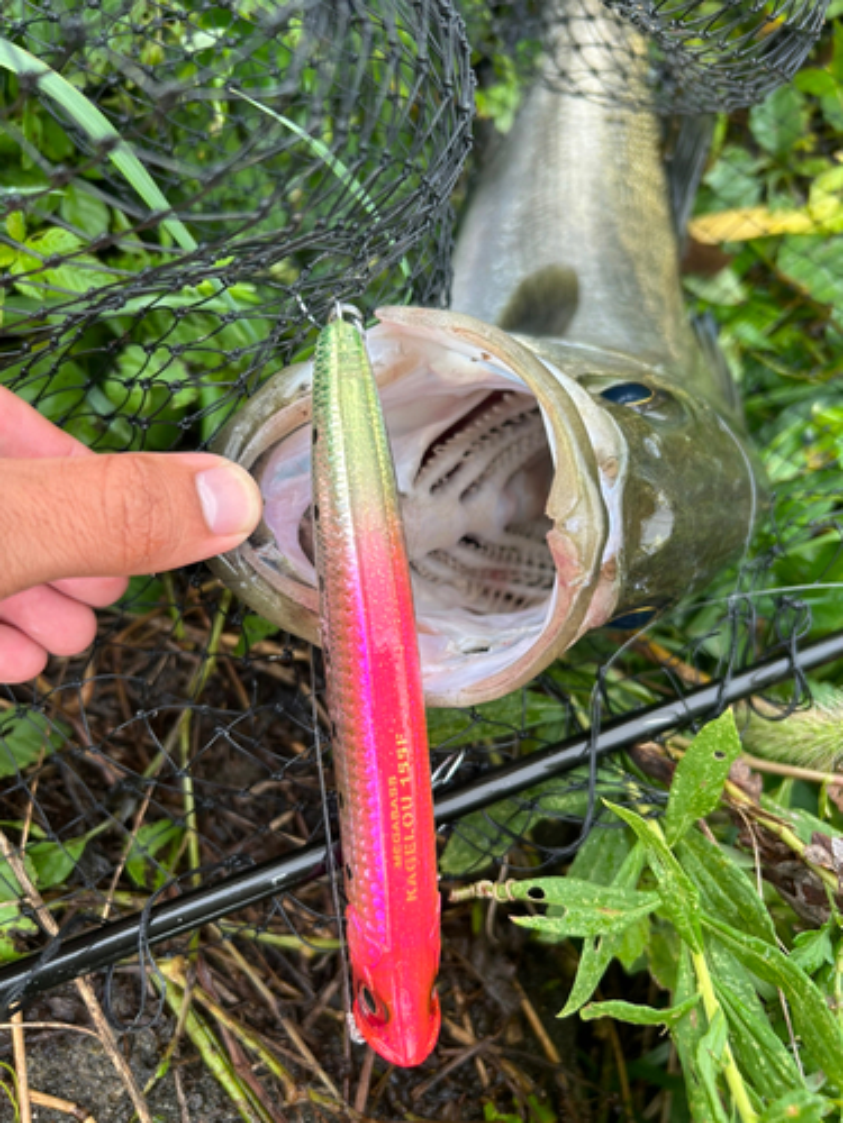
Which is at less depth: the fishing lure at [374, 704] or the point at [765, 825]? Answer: the fishing lure at [374, 704]
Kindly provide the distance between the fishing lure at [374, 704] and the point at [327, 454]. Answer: approx. 52mm
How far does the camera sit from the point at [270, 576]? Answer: approx. 319mm
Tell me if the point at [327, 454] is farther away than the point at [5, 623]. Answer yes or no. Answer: no
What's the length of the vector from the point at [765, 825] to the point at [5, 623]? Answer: approx. 219mm
